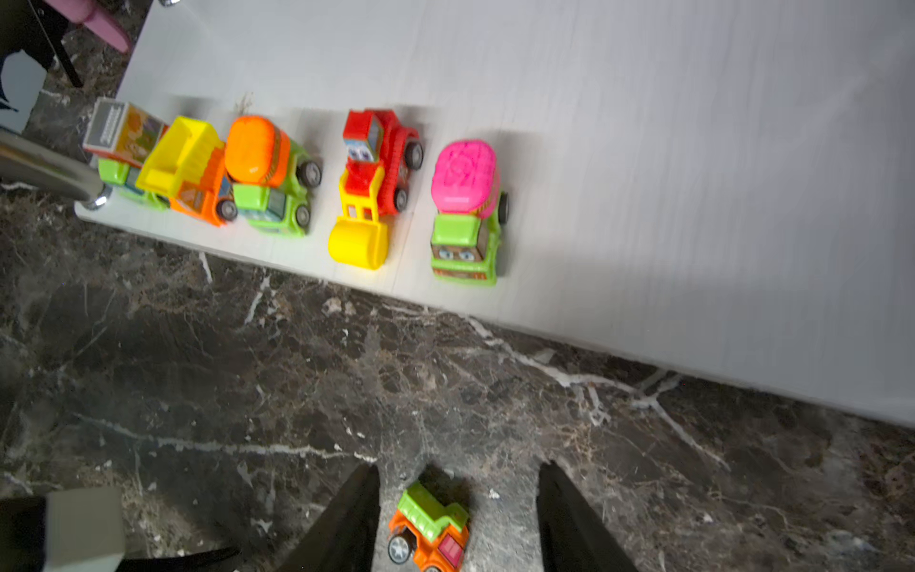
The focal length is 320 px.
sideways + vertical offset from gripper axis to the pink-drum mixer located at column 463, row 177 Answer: Right by 0.3 cm and up by 7.0 cm.
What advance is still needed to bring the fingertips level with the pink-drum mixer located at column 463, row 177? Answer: 6.6 cm.
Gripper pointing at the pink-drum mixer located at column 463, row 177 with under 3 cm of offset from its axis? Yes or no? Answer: No.
